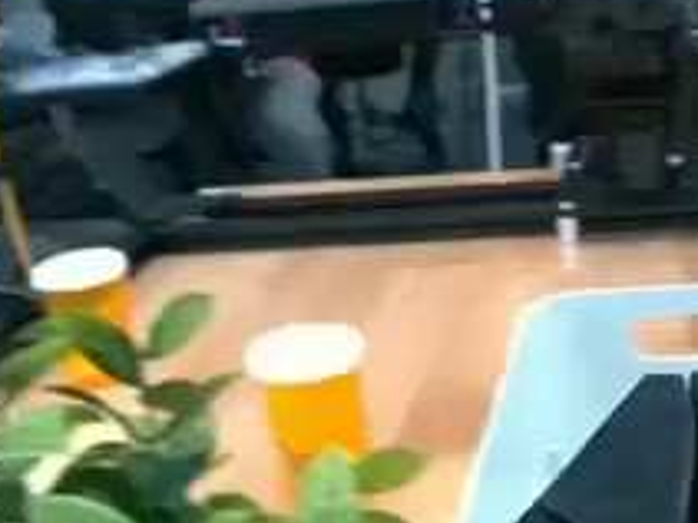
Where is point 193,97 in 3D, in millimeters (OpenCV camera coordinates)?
(-263, -292, 1991)

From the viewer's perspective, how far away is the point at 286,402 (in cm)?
43.5

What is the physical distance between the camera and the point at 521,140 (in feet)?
3.482

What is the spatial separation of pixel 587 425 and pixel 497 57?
673mm

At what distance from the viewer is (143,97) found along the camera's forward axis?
171.0 cm

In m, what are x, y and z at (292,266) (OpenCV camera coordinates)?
(-0.033, 0.003, 0.720)

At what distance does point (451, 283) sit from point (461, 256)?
4.6 cm

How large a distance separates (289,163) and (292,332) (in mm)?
1758

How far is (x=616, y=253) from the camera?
0.659 meters

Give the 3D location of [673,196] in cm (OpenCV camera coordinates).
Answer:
(21.5, -4.3, 68.4)

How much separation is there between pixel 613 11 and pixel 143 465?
0.387 meters

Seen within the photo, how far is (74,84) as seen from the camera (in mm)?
1711

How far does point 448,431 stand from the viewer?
484 mm

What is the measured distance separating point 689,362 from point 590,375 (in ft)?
0.132

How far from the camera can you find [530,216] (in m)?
0.714

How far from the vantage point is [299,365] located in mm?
435

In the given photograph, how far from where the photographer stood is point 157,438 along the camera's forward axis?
27.2 centimetres
